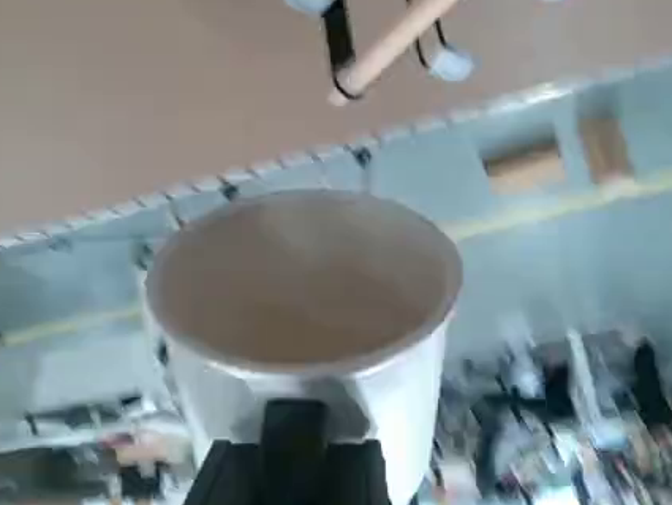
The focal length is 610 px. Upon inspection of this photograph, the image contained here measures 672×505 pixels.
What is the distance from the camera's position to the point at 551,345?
4.709 metres

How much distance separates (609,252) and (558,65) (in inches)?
111.70

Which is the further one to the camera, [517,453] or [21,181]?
[517,453]

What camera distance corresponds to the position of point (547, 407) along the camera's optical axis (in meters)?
4.677

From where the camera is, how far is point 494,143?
2295 millimetres

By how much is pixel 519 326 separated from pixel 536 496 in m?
1.935

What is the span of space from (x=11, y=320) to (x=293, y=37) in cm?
322.6

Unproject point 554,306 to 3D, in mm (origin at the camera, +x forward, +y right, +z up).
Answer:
(3898, 1395, -346)

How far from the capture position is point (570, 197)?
261.3 centimetres

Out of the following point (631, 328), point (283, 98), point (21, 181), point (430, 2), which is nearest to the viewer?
point (430, 2)

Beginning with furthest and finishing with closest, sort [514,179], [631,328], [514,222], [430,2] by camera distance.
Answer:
1. [631,328]
2. [514,222]
3. [514,179]
4. [430,2]

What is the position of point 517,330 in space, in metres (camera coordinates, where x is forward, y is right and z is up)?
(4.316, 1.288, -0.551)

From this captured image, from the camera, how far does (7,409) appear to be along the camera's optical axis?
3.543 m

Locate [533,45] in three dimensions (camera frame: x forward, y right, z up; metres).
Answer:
(0.584, 0.187, 0.195)

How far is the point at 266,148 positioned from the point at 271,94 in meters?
0.091

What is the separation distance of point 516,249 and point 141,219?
1.774 meters

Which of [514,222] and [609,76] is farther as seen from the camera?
[514,222]

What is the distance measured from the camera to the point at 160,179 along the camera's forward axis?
731mm

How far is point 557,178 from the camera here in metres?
2.450

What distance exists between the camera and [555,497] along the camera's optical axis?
17.030ft

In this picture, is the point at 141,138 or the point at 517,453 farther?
the point at 517,453

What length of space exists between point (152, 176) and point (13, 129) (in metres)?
0.157

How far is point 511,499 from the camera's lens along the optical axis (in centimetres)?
450.0
